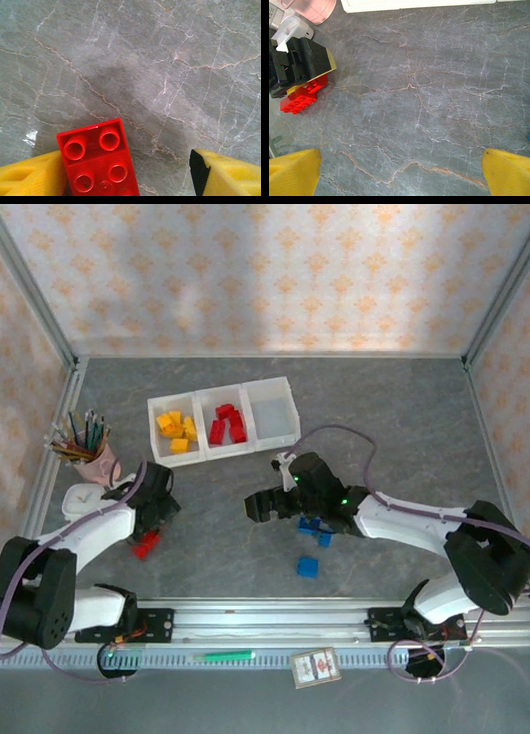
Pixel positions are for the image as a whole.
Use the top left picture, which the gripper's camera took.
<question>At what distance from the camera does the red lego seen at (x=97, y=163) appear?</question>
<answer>7.3 centimeters</answer>
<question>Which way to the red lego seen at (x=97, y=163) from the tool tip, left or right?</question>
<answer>Left</answer>
